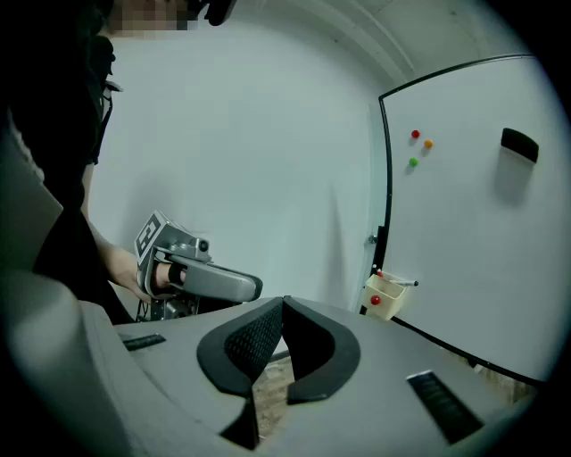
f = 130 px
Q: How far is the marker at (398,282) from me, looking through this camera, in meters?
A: approx. 0.349 meters
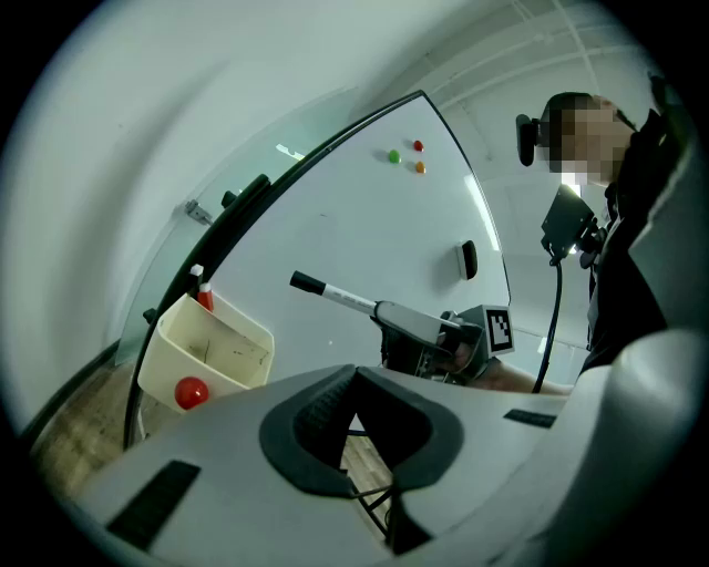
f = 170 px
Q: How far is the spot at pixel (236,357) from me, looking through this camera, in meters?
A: approx. 0.163 meters
